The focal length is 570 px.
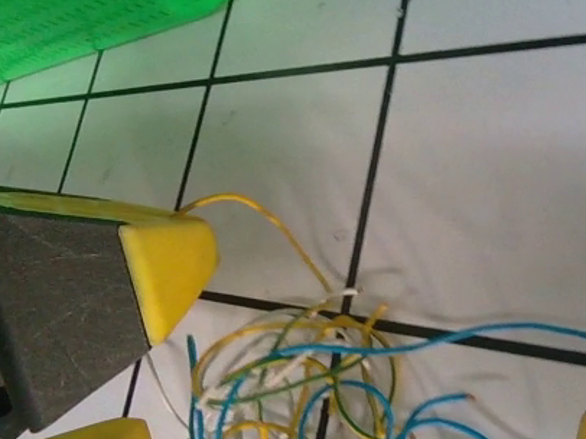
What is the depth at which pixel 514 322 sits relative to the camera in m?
0.163

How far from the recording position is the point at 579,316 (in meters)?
0.153

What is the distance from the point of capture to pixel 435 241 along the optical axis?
18.6 centimetres

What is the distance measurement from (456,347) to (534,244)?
0.130 feet

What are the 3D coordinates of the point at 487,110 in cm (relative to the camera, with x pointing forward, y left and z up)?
(18.8, -6.6, 3.7)

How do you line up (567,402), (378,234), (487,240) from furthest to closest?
(378,234)
(487,240)
(567,402)

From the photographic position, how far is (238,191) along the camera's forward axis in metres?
0.247

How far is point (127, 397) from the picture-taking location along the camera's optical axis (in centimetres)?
25.2

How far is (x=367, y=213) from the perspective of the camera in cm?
20.5

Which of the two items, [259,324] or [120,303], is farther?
[259,324]

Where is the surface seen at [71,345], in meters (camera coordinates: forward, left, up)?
(0.146, 0.055, -0.032)

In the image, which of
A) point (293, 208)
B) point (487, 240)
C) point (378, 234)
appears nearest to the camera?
point (487, 240)

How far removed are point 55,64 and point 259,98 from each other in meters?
0.174

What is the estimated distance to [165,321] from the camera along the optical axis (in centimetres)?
15.9

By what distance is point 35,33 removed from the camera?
309 mm

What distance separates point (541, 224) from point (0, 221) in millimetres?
145

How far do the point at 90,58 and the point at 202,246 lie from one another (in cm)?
22.1

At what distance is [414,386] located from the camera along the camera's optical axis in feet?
0.578

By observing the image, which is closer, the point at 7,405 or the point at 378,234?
the point at 7,405

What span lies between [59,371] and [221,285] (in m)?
0.097

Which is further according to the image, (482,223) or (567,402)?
(482,223)

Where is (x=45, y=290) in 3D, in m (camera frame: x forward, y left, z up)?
(0.142, 0.059, -0.017)

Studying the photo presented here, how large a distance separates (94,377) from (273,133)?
0.129 metres
